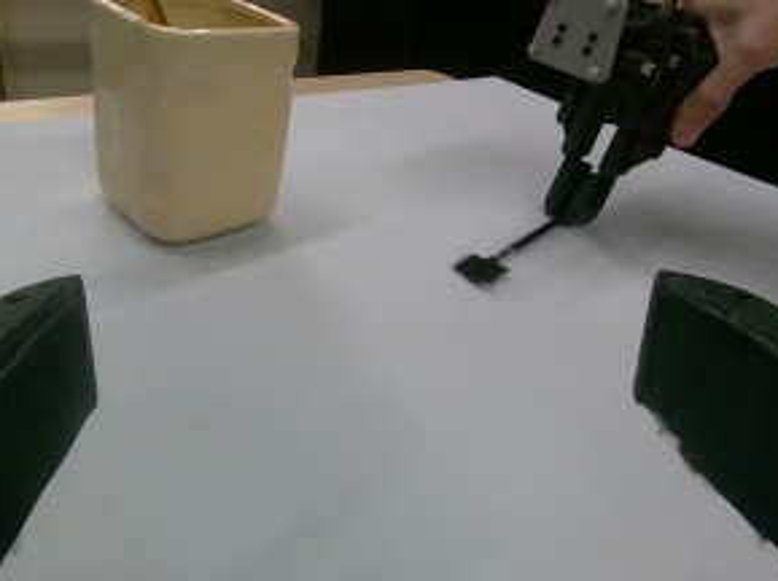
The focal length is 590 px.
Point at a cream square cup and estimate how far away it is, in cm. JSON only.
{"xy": [195, 76], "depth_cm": 25.4}
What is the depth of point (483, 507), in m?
0.199
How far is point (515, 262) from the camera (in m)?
0.344
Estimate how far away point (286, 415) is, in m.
0.222
